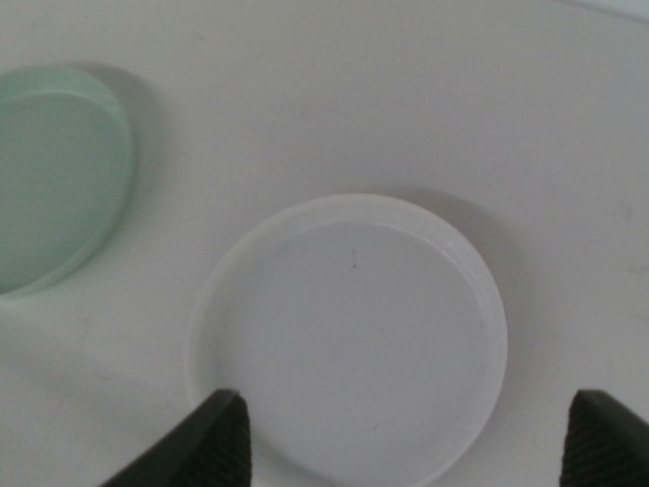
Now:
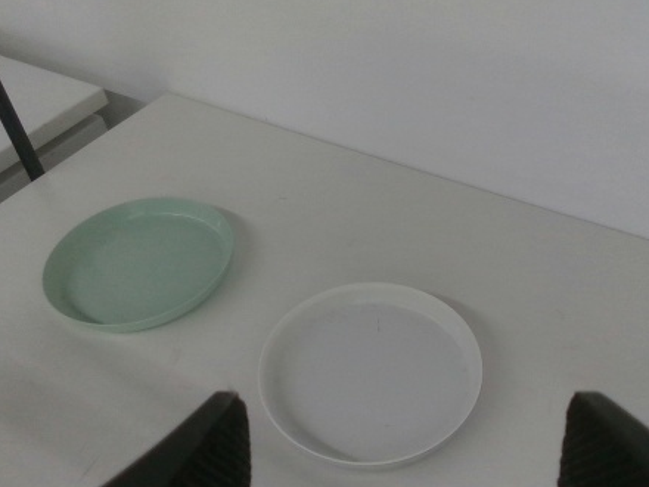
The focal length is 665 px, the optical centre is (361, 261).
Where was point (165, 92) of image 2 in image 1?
out of view
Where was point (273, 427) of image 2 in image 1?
hidden
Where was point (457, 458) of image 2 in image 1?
[477, 467]
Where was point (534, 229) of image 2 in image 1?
[579, 58]
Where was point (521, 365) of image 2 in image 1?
[564, 305]
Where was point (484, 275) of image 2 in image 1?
[504, 151]
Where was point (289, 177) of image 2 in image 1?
[208, 5]
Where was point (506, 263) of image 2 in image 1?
[537, 126]
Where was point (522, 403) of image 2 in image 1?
[568, 370]
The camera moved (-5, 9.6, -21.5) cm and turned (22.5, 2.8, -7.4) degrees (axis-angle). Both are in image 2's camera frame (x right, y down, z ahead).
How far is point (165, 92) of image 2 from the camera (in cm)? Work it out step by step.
In image 1: out of view, so can't triangulate
Depth by eye ≈ 95.2 cm
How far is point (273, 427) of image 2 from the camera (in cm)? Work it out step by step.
In image 1: hidden, so can't triangulate
Depth by eye ≈ 53.3 cm
